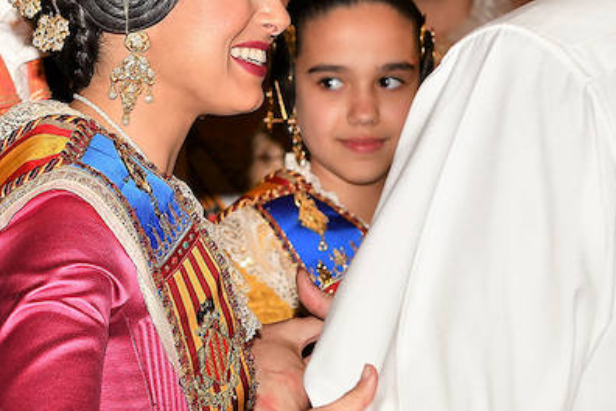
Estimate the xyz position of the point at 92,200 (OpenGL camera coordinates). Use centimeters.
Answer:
(-26, 1, -192)

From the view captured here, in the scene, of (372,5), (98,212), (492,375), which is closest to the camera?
(492,375)

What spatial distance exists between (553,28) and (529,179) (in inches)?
6.6

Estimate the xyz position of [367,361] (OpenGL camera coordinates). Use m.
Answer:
(0.06, -0.16, -1.66)

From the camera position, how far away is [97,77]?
7.10ft

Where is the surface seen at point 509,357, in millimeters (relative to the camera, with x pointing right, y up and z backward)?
(191, -144, -1587)

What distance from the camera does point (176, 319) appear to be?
6.68 feet

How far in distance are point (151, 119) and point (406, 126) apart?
504mm

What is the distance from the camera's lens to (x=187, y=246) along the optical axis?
84.4 inches

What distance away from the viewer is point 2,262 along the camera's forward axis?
1.86 metres

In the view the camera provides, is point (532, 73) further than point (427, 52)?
No

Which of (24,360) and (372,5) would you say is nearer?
(24,360)

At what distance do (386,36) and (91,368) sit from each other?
178 centimetres

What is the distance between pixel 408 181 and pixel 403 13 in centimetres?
182

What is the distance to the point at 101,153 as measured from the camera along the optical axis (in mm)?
2023

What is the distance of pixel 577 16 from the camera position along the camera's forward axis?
1.68m

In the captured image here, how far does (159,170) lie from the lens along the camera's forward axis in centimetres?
219

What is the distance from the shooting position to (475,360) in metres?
1.59

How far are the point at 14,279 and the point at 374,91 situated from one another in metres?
1.69

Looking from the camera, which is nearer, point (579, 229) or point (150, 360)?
point (579, 229)

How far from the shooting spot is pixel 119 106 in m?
2.14

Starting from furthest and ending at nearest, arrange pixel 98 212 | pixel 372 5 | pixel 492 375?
pixel 372 5, pixel 98 212, pixel 492 375

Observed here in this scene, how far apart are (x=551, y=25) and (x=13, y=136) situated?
2.41 ft
